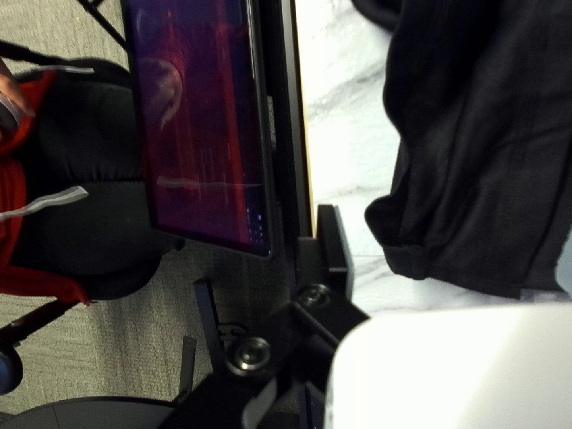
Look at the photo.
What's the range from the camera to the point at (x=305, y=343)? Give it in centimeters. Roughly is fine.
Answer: Approximately 10 cm
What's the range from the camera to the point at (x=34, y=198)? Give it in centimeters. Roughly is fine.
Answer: Approximately 82 cm
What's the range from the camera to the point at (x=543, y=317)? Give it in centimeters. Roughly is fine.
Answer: Approximately 8 cm
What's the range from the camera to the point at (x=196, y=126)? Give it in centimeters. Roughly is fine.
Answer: Approximately 36 cm
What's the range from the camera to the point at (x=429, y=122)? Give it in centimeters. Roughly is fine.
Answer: Approximately 25 cm
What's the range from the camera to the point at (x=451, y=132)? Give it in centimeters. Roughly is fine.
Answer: Approximately 25 cm
